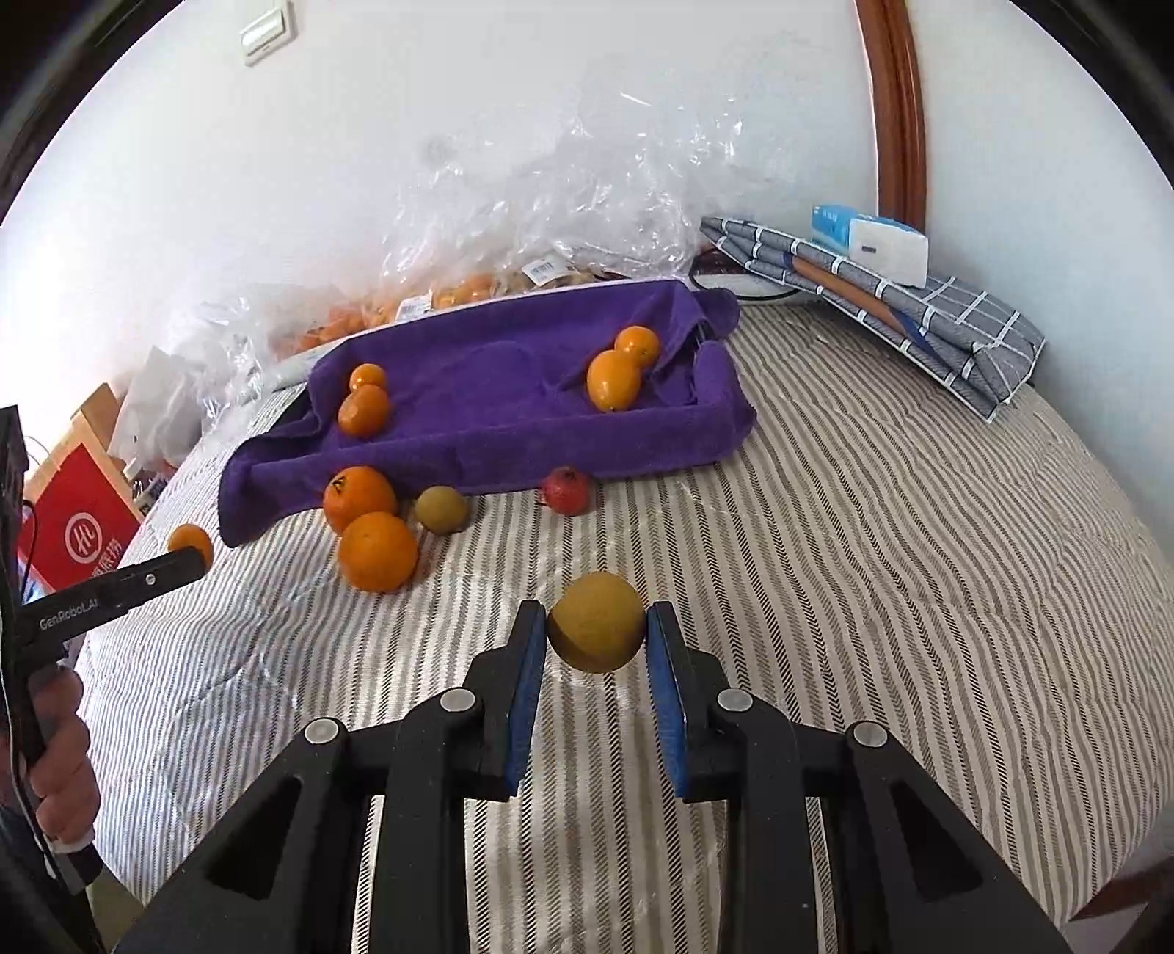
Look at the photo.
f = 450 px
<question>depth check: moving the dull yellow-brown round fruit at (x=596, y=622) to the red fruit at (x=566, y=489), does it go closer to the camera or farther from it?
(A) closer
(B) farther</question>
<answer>B</answer>
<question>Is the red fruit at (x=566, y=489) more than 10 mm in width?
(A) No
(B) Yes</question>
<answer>B</answer>
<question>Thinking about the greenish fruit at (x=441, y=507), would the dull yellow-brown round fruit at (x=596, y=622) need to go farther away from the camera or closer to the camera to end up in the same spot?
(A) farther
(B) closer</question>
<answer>A</answer>
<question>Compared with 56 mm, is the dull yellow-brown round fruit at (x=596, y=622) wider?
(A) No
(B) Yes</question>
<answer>A</answer>
